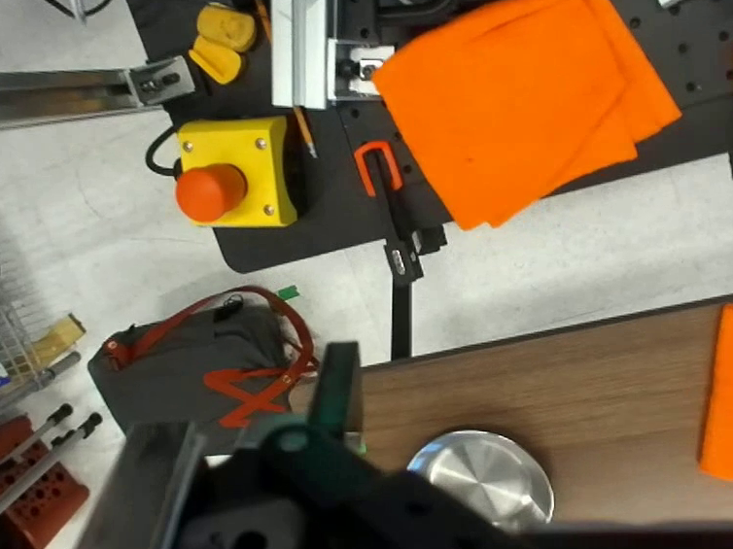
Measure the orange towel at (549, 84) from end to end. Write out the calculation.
Real span ≈ 17.0 cm
Endpoints: (412, 154), (635, 42)
Apparent span = √((635 − 412)² + (154 − 42)²) = 250 px
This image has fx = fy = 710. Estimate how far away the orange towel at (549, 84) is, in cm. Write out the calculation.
Depth = focal length × real span / apparent span = 710 × 17.0 / 250 = 48.3 cm
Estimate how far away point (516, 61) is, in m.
0.488
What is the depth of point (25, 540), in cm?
156.8
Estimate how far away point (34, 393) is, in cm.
159.9
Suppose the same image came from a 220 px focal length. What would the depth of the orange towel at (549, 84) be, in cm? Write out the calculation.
Depth = focal length × real span / apparent span = 220 × 17.0 / 250 = 15.0 cm
